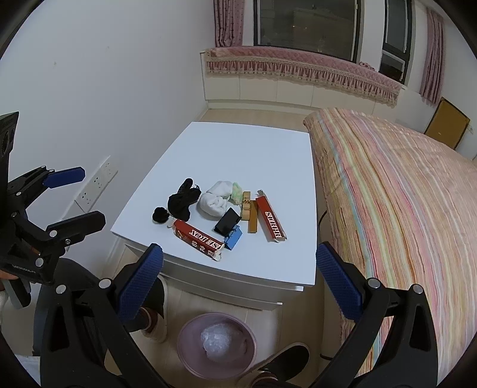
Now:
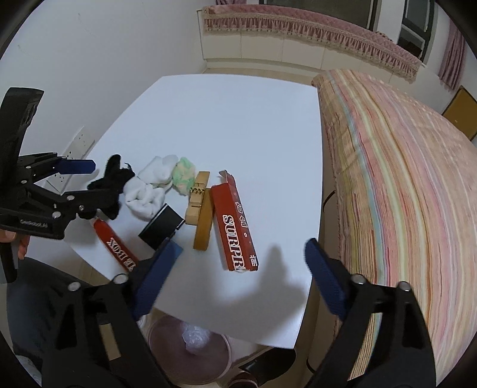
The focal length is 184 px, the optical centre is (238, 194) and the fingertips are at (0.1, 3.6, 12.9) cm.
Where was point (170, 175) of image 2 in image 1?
[232, 191]
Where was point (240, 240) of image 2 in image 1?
[276, 223]
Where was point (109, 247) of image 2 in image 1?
[191, 235]
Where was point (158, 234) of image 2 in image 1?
[226, 225]
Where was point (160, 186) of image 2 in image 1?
[224, 198]
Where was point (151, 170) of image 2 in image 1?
[221, 188]
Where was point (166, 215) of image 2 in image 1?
[230, 214]
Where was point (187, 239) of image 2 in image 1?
[243, 228]
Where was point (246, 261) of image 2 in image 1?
[281, 233]
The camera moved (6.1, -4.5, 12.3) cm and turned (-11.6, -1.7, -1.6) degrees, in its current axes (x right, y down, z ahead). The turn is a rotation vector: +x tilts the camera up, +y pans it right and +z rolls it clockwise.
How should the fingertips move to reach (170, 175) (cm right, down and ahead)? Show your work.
Same point in image 1: (232, 191)
Lens distortion: small
Without the rotation = (232, 191) rotated by (11.6, 1.7, 1.6) degrees = (238, 153)
Disparity in x = 238 − 170 = 68 px
Pixels from centre = 238 − 238 = 0 px
Depth = (focal length × move right − pixels from centre × move ahead) / disparity = (184 × 6.1 − 0 × 12.3) / 68 = (1122.4 − 0) / 68 = 1122.4 / 68 = 16.5 cm
Right of the camera ≈ -6.5 cm
Down from the camera ≈ -1.8 cm
From the fingertips = (right, down, depth) − fingertips = (-6.5, -1.8, 16.5) − (0.1, 3.6, 12.9) = (-6.6, -5.4, 3.6) cm
Between the fingers? no
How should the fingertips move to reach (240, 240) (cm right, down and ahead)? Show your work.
Same point in image 1: (276, 223)
Lens distortion: small
Without the rotation = (276, 223) rotated by (11.6, 1.7, 1.6) degrees = (281, 187)
Disparity in y = 187 − 240 = -53 px
Pixels from centre = 187 − 194 = -7 px
Depth = (focal length × move down − pixels from centre × move ahead) / disparity = (184 × (-4.5) − (-7) × 12.3) / (-53) = (-828 − (-86.1)) / (-53) = -741.9 / (-53) = 14.0 cm
Right of the camera = (x − centre x) × depth / focal length = (240 − 238) × 14.0 / 184 = 0.2 cm
Down from the camera = (y − centre y) × depth / focal length = (240 − 194) × 14.0 / 184 = 3.5 cm
From the fingertips = (right, down, depth) − fingertips = (0.2, 3.5, 14.0) − (0.1, 3.6, 12.9) = (0.1, -0.1, 1.1) cm
Between the fingers? maybe
